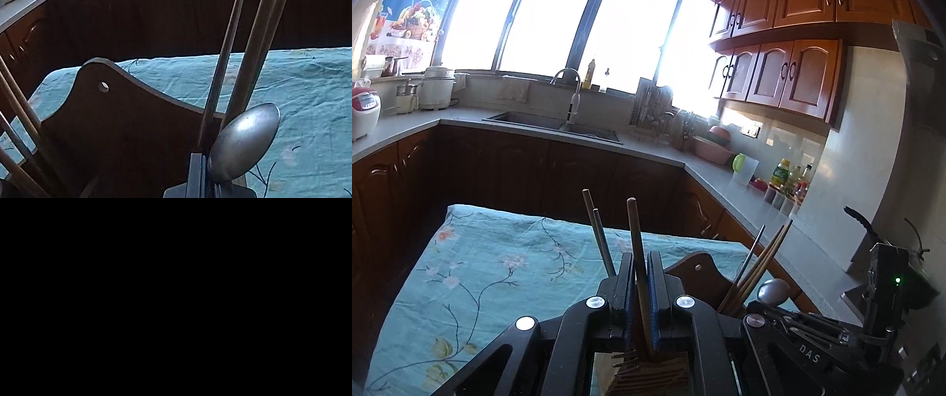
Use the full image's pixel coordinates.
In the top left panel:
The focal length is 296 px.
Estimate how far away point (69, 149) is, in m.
0.182
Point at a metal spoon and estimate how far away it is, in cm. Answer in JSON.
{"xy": [245, 142], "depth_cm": 10.0}
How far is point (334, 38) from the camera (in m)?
1.109
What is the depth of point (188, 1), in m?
1.165
